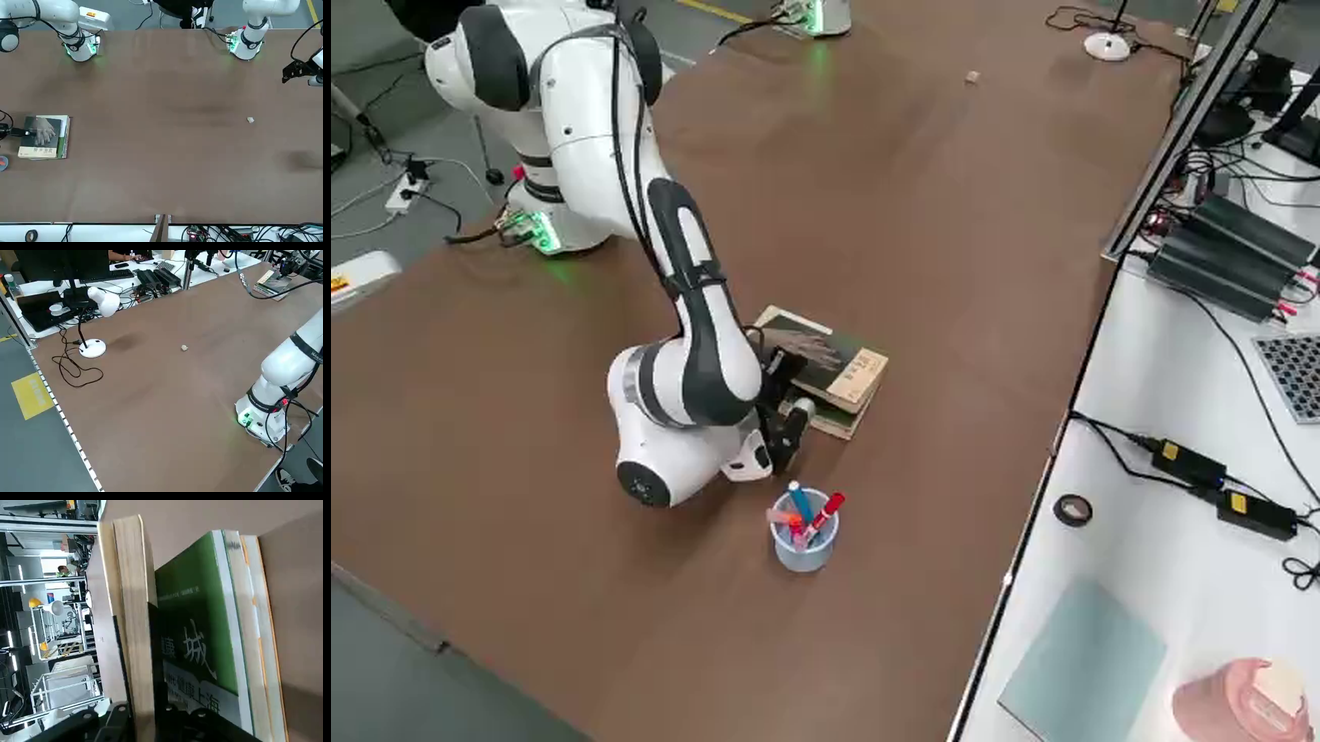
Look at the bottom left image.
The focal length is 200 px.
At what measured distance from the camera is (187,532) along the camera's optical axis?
0.770ft

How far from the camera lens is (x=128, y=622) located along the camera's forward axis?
100 millimetres

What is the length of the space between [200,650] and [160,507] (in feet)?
0.764

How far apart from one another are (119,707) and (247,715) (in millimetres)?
88

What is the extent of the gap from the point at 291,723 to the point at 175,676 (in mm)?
119

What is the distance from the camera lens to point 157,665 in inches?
5.22

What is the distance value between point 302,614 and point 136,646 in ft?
0.363

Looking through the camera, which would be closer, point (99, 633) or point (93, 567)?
point (93, 567)

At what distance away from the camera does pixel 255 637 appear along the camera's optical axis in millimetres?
139

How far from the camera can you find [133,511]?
0.402 meters

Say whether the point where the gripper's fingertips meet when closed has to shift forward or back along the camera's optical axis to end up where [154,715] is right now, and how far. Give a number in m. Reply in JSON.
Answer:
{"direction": "back", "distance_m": 0.048}

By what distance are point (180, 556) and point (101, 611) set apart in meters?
0.996

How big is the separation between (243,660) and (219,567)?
0.213 feet

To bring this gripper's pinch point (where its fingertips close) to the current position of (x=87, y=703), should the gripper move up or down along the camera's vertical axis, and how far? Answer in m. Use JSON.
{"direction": "down", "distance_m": 0.735}

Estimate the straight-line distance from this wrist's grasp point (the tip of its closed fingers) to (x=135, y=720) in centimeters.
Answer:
4.8

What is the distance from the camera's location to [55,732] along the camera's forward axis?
92mm

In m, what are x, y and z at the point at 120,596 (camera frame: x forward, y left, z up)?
(0.099, 0.021, 0.013)

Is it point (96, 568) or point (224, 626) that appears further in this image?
point (96, 568)

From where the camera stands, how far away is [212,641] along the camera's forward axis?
15.1 cm

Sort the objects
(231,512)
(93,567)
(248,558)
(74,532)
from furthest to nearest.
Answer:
1. (93,567)
2. (74,532)
3. (231,512)
4. (248,558)

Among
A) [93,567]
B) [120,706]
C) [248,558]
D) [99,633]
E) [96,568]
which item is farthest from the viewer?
[99,633]

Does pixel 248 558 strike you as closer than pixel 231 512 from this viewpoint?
Yes

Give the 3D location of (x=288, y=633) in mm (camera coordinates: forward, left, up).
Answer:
(138, -90, -8)

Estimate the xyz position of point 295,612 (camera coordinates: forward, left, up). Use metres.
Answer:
(0.132, -0.091, 0.007)

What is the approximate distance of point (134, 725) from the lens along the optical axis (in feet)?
0.356

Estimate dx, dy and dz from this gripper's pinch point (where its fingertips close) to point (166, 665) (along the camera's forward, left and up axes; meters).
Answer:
(0.092, -0.014, 0.000)

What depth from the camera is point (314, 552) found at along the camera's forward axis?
117 mm
